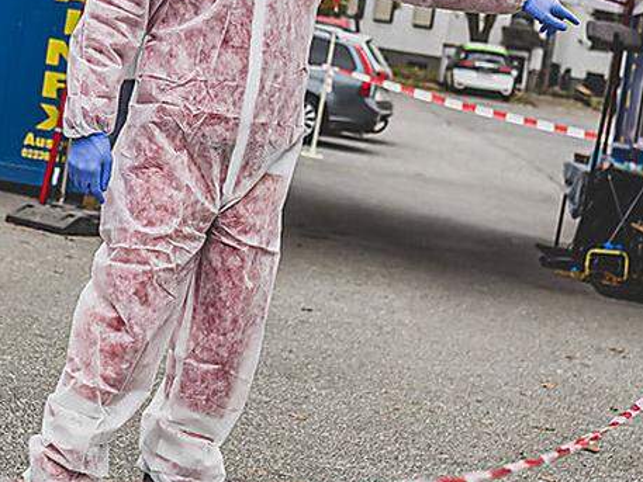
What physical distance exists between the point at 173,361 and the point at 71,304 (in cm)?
438

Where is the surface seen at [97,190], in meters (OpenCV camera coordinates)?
(-0.60, -0.14, 5.35)

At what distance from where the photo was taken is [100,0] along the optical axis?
16.4 ft

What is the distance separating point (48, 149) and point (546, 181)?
12524 millimetres

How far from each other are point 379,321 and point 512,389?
1679mm

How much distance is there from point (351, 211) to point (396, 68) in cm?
3608

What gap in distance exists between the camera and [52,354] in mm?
8069

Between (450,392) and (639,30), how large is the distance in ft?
29.8

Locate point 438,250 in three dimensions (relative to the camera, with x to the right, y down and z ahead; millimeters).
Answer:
(868, 73, 14686)

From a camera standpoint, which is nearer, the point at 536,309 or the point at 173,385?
the point at 173,385

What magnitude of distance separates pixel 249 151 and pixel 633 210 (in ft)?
31.4

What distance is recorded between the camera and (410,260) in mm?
13614

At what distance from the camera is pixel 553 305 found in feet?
40.6

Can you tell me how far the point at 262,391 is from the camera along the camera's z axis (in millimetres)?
7934

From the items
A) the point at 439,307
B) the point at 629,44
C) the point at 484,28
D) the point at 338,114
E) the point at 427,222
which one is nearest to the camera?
the point at 439,307

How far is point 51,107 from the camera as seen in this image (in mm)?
14115

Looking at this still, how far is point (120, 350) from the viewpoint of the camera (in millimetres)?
4969

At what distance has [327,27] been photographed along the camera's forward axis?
93.4 ft

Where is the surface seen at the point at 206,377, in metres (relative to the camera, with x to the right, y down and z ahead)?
(-0.30, 0.35, 5.12)

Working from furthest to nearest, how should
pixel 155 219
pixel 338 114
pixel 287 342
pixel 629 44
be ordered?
pixel 338 114 → pixel 629 44 → pixel 287 342 → pixel 155 219

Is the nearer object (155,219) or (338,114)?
(155,219)

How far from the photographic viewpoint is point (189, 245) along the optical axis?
501 cm

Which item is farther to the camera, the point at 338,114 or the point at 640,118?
the point at 338,114
